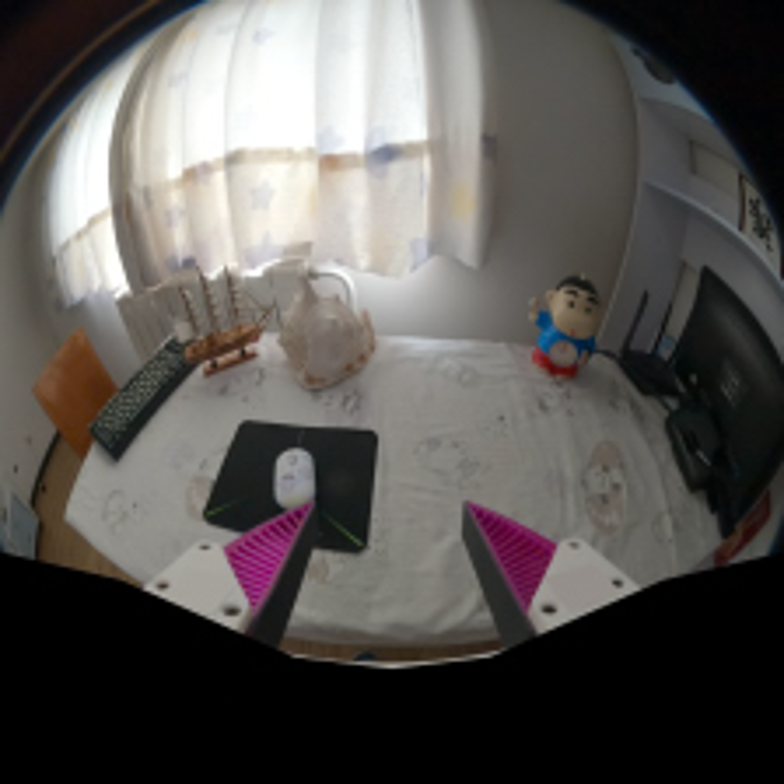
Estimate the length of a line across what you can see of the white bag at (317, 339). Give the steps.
True span ≈ 17.5 cm
Edge pixels: (286, 322), (362, 364)
Span in the image = √((362 - 286)² + (364 - 322)²) = 87 px
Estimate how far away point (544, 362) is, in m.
0.620
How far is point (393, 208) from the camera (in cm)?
58.4
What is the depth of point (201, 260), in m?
0.717
